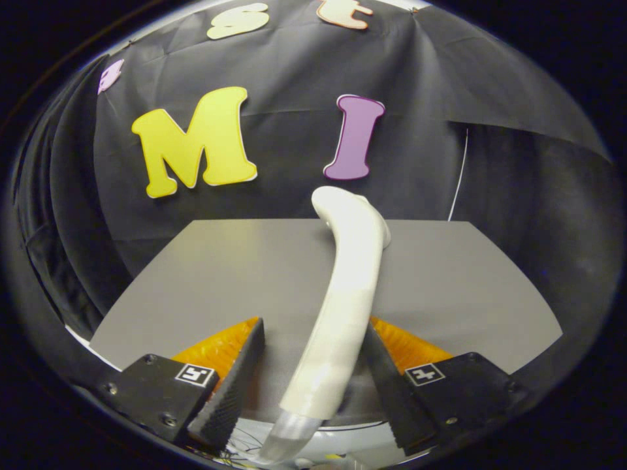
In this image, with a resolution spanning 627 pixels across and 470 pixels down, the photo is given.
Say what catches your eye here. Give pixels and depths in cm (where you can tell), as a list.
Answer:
- white garment steamer (342, 307)
- grey tabletop (205, 281): 19.5 cm
- black cloth wall (479, 163): 39.7 cm
- pale translucent hose (290, 434)

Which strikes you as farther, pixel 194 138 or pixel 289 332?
pixel 194 138

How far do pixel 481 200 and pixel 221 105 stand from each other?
0.746 m

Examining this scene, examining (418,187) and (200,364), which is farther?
(418,187)

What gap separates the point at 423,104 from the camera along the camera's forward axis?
1.296 feet

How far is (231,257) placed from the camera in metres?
0.235

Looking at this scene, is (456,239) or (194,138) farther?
(194,138)

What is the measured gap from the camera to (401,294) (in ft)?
0.593

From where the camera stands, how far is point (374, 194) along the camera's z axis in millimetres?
574

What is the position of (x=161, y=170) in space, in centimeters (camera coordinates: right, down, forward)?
(-44.3, -21.7, 46.4)

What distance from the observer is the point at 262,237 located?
0.279 metres

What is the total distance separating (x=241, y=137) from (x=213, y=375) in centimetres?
55.4

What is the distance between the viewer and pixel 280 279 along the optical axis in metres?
0.204

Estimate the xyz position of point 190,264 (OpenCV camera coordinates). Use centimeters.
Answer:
(-14.9, 4.0, 22.0)

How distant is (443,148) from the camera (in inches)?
17.91

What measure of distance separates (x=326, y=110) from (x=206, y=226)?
0.416 metres

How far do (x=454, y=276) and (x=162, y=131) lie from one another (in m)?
0.737

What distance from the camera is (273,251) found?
0.249 m
